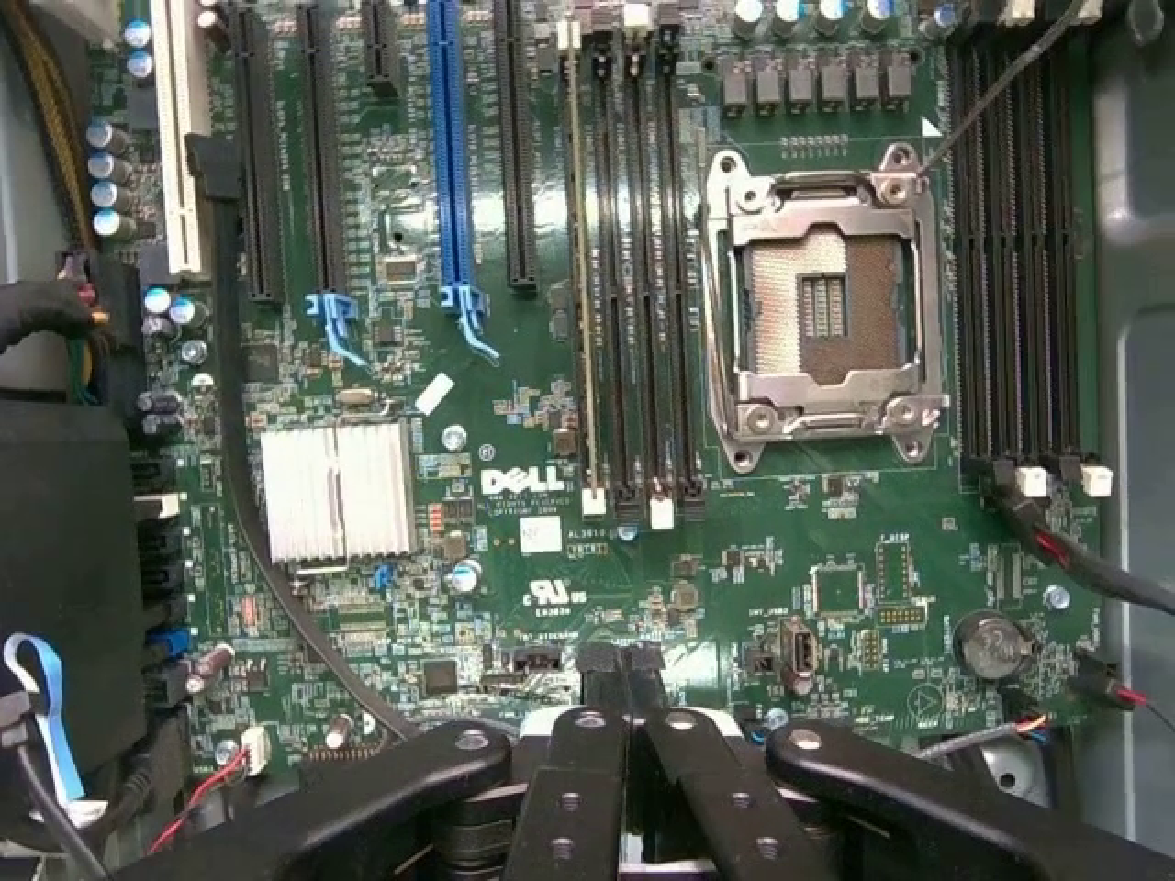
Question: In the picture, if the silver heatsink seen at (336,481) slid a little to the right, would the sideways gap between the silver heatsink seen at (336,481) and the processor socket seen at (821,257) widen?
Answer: no

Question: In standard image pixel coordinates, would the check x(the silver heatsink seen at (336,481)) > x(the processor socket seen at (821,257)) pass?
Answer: no

